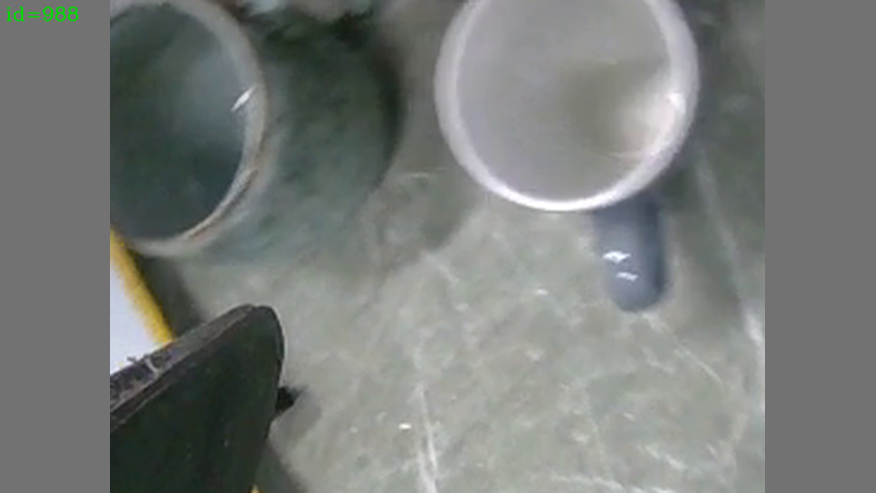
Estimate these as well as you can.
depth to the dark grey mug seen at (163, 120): 35.5 cm.
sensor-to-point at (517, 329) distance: 34.8 cm.
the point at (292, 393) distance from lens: 38.7 cm.
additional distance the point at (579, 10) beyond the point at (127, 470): 17.7 cm.
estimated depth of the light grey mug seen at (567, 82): 32.7 cm.
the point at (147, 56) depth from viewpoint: 33.4 cm.
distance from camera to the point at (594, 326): 33.5 cm.
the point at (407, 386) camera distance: 36.7 cm.
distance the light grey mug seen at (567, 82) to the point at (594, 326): 8.8 cm.
